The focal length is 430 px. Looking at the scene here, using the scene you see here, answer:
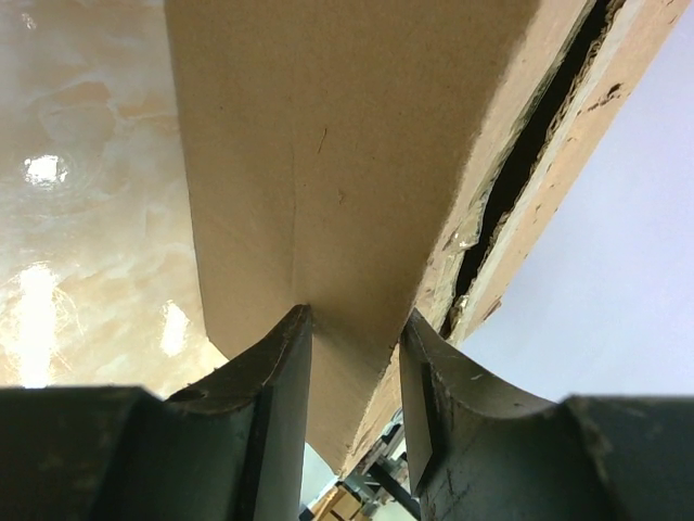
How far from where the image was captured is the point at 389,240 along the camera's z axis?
101mm

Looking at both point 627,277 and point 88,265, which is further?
point 627,277

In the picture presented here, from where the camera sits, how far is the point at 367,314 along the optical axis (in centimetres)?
12.1

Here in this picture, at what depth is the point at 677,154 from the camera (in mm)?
603

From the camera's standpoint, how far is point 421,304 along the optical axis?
12.6 cm

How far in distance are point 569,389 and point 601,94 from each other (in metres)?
0.709

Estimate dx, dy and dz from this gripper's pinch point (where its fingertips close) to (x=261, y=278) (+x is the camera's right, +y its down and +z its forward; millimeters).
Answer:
(-35, -13, 8)

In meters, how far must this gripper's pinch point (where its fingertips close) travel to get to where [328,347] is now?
0.015

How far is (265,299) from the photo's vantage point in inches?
6.41

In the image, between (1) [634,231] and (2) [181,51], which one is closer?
(2) [181,51]

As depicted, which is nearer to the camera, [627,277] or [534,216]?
[534,216]

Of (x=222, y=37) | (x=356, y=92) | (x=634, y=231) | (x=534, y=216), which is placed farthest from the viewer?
(x=634, y=231)

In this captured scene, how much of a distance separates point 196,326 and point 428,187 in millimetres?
177

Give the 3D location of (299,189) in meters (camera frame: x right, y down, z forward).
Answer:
(-0.014, -0.020, 0.116)

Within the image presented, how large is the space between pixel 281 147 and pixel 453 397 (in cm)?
7.7

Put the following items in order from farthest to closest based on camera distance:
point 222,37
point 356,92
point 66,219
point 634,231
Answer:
point 634,231
point 66,219
point 222,37
point 356,92

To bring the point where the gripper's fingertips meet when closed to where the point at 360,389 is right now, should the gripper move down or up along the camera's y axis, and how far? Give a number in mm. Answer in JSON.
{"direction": "down", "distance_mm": 24}

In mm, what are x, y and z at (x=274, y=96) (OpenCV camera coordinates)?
(-19, -41, 106)

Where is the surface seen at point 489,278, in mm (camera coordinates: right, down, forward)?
(66, 8, 203)

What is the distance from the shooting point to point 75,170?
0.129 meters

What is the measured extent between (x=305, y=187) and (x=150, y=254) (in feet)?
0.302

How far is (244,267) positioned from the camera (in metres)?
0.162

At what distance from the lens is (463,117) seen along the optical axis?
0.075 metres

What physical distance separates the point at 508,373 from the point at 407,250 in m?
0.761

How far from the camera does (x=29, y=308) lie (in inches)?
5.64

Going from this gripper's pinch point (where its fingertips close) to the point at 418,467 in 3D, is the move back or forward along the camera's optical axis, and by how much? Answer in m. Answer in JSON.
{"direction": "back", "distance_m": 0.049}

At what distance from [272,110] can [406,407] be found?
8.9cm
